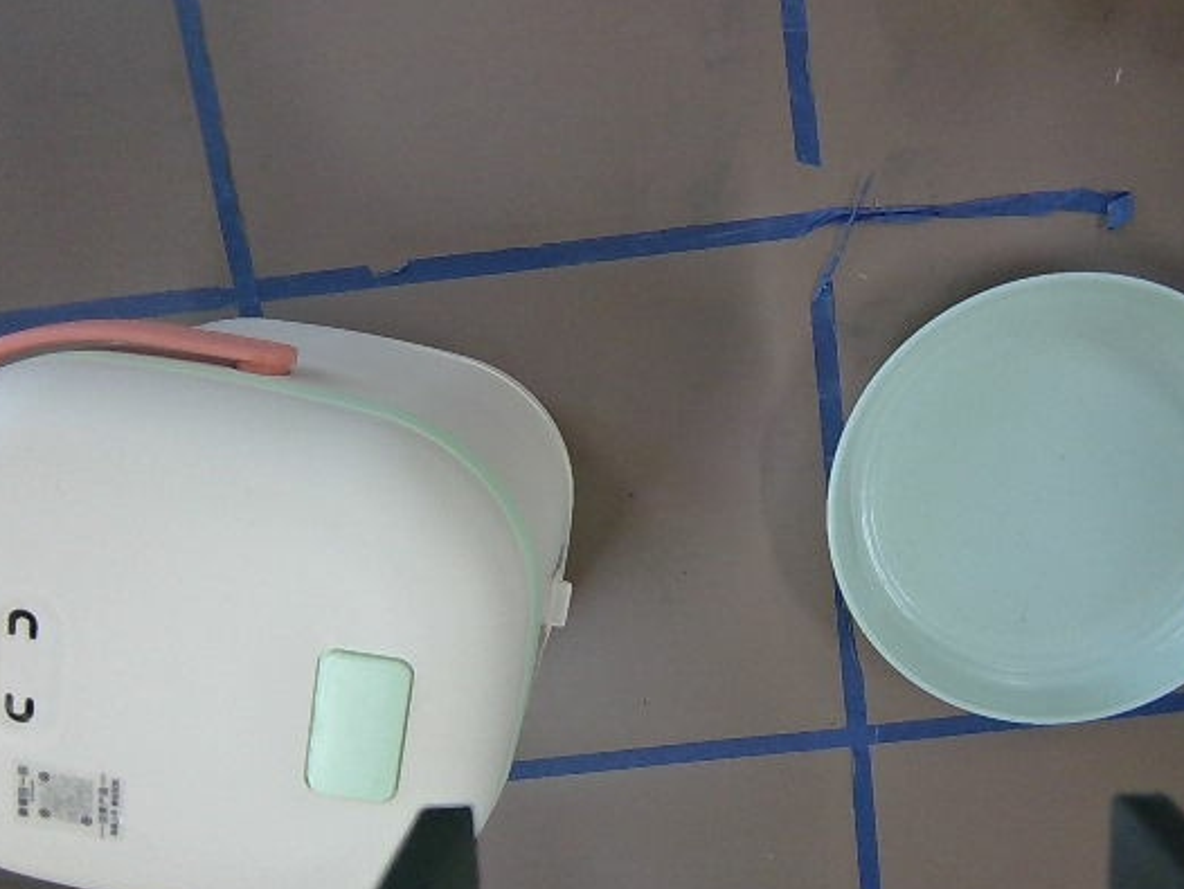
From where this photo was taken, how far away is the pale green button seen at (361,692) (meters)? around 0.287 meters
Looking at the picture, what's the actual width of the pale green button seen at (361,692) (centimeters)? around 2.5 centimeters
